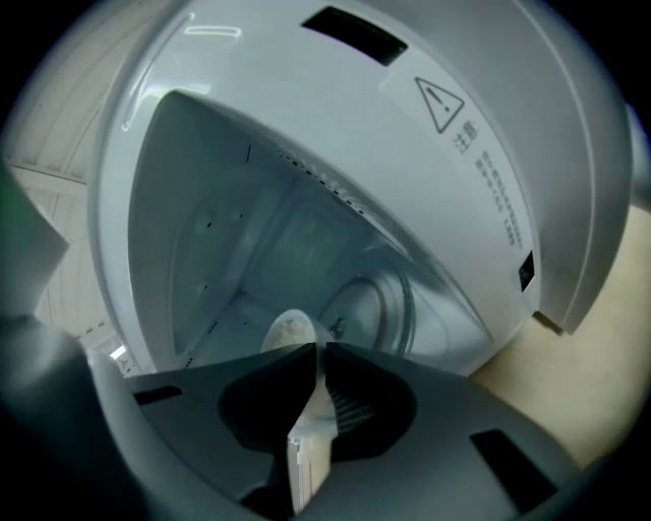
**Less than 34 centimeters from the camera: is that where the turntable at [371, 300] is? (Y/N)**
Y

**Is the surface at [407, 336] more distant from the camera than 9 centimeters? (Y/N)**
Y

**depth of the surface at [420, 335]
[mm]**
113 millimeters

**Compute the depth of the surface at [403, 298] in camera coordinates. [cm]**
14.9 centimeters

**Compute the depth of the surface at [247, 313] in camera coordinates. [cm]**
32.5 centimeters

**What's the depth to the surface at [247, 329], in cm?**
29.9 centimeters

